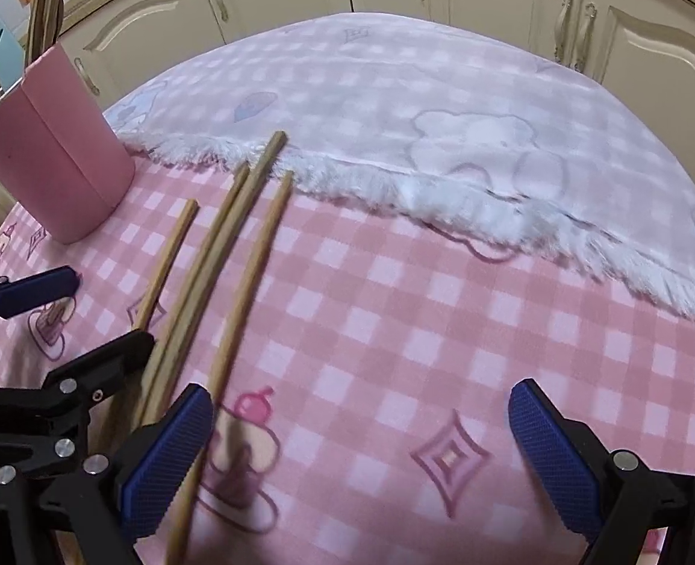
Operator: Give the depth of point (x=379, y=146) relative to the camera. In inches, please.
Robot: The depth is 7.0 inches.
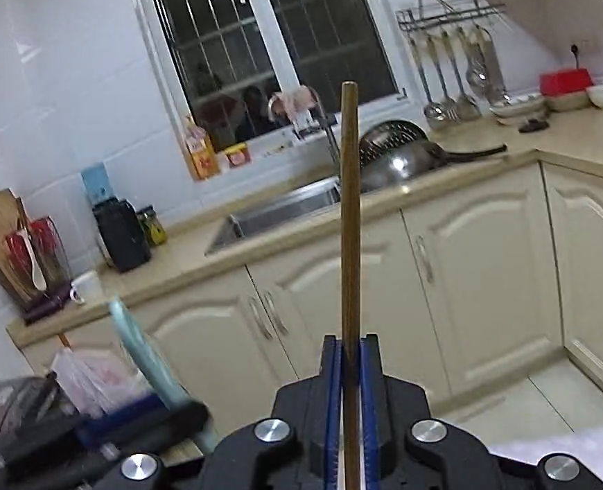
Operator: Give the depth of point (x=504, y=165) relative to the camera. In inches, please.
Robot: The depth is 41.6 inches.
